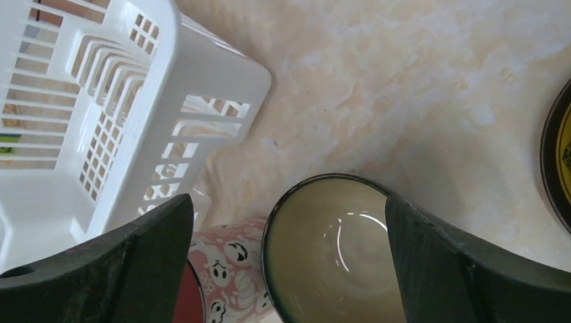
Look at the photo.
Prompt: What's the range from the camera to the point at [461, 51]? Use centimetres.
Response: 25 cm

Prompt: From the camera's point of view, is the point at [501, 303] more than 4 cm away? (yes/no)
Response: yes

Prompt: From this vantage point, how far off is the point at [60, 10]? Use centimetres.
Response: 42 cm

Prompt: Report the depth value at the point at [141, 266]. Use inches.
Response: 4 in

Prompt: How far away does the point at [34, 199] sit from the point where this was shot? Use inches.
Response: 19 in

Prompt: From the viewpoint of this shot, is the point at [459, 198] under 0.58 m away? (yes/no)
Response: yes

